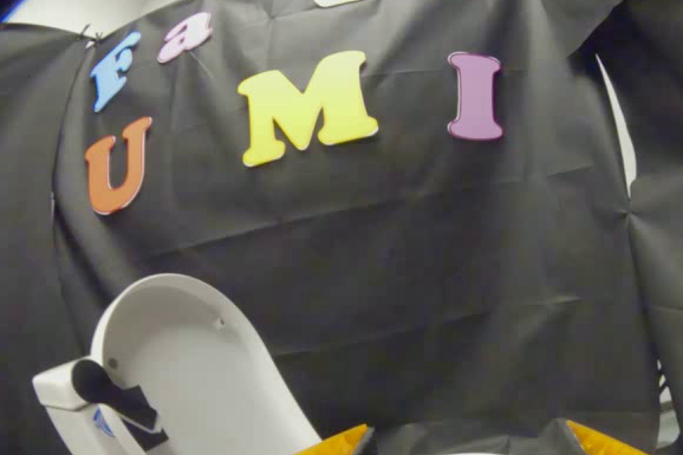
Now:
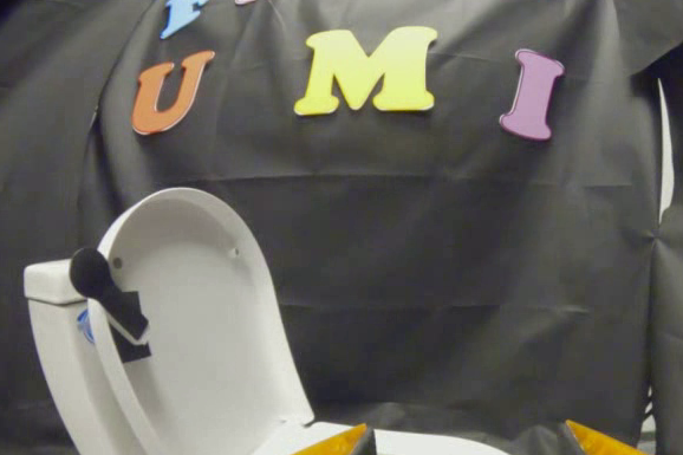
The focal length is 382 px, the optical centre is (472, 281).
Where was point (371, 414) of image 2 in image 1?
[394, 439]
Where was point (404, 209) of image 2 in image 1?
[375, 235]
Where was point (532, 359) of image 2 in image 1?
[537, 356]
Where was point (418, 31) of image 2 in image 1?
[346, 56]
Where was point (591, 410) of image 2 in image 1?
[606, 393]
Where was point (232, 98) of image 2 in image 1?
[180, 161]
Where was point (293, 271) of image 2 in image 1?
[284, 315]
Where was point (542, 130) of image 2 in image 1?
[493, 129]
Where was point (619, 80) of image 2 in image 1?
[557, 63]
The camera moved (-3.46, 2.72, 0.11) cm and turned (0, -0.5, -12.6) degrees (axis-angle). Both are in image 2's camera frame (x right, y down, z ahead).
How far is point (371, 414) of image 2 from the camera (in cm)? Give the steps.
In image 1: (394, 439)
Lens distortion: too large to triangulate
Depth ≈ 112.0 cm
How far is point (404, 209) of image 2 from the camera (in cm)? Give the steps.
In image 1: (375, 235)
Lens distortion: too large to triangulate
Depth ≈ 100.4 cm
